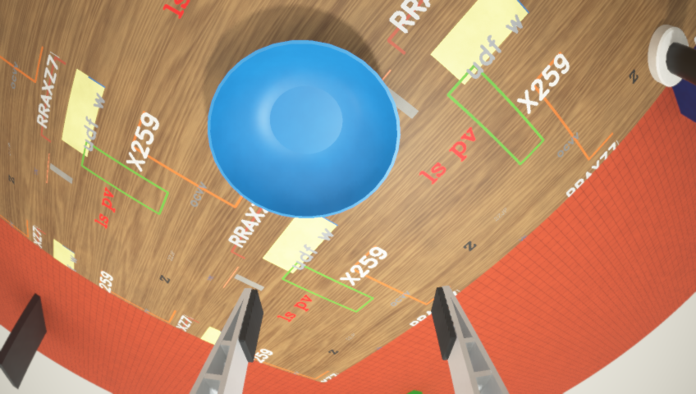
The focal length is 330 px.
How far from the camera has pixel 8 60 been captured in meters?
0.271

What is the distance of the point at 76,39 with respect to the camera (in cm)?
27.9

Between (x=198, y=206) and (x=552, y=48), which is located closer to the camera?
(x=552, y=48)

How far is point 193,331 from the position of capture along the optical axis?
0.587 m

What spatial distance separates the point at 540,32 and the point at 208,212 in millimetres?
469

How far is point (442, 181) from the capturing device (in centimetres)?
40.8

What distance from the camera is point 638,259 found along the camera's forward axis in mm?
1756

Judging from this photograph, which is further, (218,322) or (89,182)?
(218,322)

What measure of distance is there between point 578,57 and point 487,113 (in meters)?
0.145

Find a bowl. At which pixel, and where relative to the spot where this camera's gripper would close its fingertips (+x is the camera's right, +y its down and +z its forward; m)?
(304, 129), offset (-0.048, -0.112, 0.245)

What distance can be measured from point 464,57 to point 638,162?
174.2cm

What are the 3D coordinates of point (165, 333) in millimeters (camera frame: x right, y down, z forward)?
(-1287, 963, 1982)

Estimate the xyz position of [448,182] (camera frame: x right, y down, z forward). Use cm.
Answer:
(12.7, -1.8, 40.9)

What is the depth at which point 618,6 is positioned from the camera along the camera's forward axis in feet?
0.889

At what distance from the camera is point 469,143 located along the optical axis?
37.9 centimetres

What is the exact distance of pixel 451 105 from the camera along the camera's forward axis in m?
0.353

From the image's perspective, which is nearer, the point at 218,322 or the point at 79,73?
the point at 79,73

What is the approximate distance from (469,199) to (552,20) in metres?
0.252
